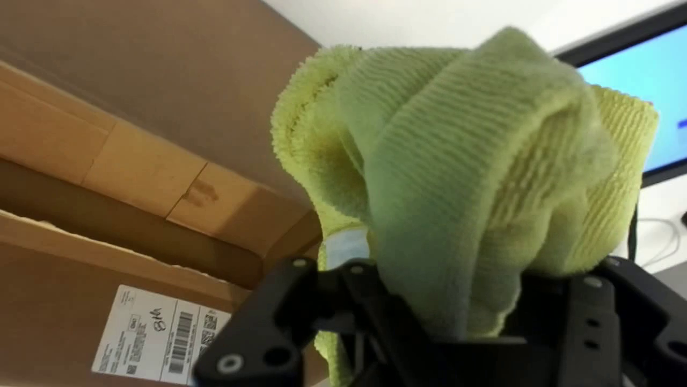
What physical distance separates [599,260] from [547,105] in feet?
0.198

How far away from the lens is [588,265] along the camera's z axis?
0.118 metres

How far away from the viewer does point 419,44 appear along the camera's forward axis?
45.4 cm

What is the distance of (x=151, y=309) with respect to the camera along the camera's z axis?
449mm

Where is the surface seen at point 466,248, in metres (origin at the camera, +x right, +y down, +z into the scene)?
(0.029, 0.013, 0.095)

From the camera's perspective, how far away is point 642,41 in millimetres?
431

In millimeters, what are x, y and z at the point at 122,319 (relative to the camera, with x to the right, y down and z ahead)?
(-238, 132, 422)

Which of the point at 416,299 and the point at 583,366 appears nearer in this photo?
the point at 583,366

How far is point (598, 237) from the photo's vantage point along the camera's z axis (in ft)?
0.379

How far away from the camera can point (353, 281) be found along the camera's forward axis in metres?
0.120

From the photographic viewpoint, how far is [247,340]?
0.093 meters

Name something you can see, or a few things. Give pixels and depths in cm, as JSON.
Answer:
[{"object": "white label", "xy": [161, 336], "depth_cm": 43.9}]

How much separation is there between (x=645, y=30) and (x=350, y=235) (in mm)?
471

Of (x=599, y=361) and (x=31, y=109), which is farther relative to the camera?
(x=31, y=109)

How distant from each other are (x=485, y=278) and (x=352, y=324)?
1.56 inches

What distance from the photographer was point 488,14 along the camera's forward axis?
437mm

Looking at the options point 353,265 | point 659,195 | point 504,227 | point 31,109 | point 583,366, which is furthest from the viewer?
point 659,195
